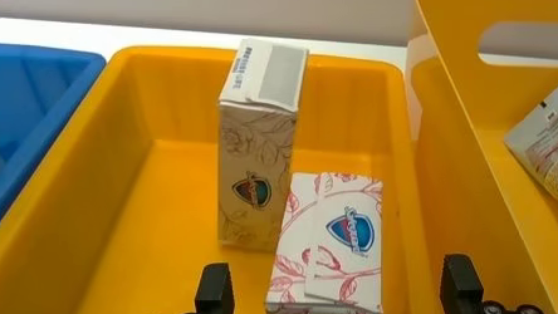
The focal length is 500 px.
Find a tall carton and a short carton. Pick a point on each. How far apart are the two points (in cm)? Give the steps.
Tall carton: pixel (258, 145), depth ≈ 22.5 cm
Short carton: pixel (326, 261), depth ≈ 14.9 cm
Difference across the image ≈ 5.6 cm
Depth difference = 22.5 - 14.9 = 7.6 cm
Distance = √(difference across the image² + depth difference²) = √(5.6² + 7.6²) = 9.4 cm
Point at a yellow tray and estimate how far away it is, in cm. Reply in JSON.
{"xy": [111, 234], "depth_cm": 28.5}
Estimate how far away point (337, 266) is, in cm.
14.8
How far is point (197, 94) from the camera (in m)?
0.32
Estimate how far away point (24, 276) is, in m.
0.21
